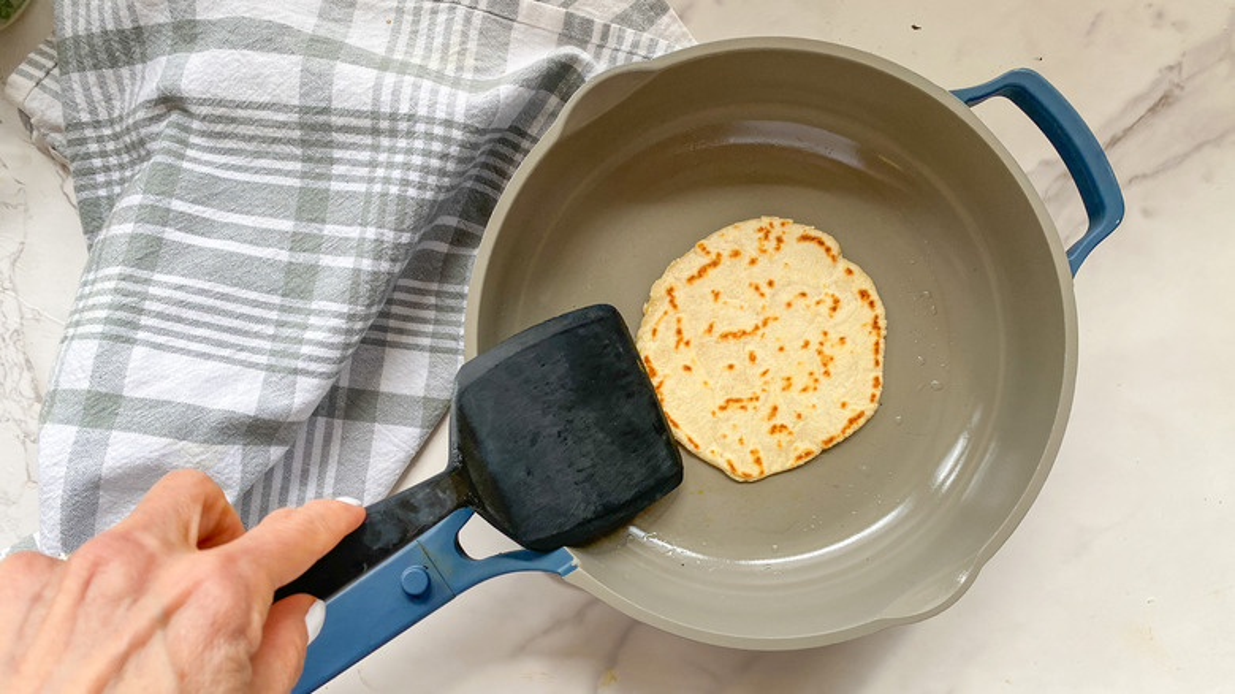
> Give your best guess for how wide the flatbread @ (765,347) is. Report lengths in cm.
Around 11.4 cm
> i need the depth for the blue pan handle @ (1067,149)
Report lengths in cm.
Around 48.4 cm
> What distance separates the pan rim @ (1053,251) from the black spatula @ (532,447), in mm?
Around 231 mm
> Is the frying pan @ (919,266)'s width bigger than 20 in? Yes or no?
No
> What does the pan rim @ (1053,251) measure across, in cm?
Around 25.2 cm
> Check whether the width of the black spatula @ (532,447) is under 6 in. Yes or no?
Yes
